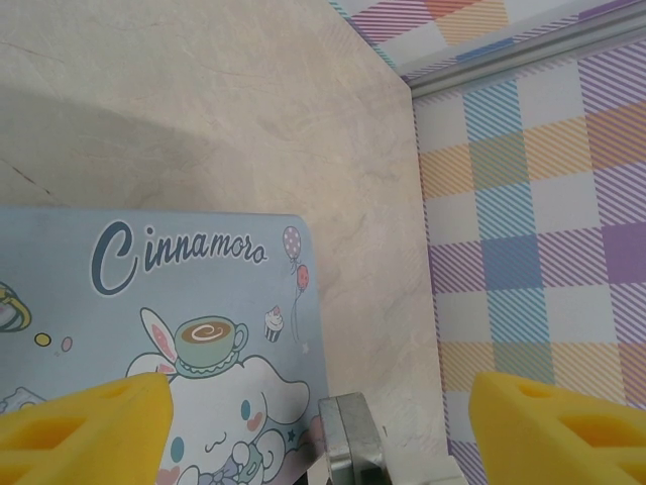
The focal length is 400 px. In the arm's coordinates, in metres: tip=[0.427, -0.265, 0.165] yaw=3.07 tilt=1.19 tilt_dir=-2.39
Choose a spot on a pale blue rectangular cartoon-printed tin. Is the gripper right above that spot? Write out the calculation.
Pale blue rectangular cartoon-printed tin: at (200, 298)
Where the gripper would land: (24, 382)
Gap right in the image ~ 0.021 m
Gap up in the image ~ 0.031 m
Image right, in the arm's axes = (cos(yaw), sin(yaw)) = (cos(3.07), sin(3.07)) = (-0.997, 0.072)
Image up, in the arm's axes = (-sin(yaw), cos(yaw)) = (-0.072, -0.997)
Move = gap right * image right + gap up * image up = 0.021 * (-0.997, 0.072) + 0.031 * (-0.072, -0.997) = (-0.023, -0.029) m
Goal = tip + move = (0.427, -0.265) + (-0.023, -0.029) = (0.404, -0.294) m
Length of the move = sqrt((-0.023)**2 + (-0.029)**2) = 0.037 m
Lined up (within 0.02 m)? 0.037 >= 0.02, so no
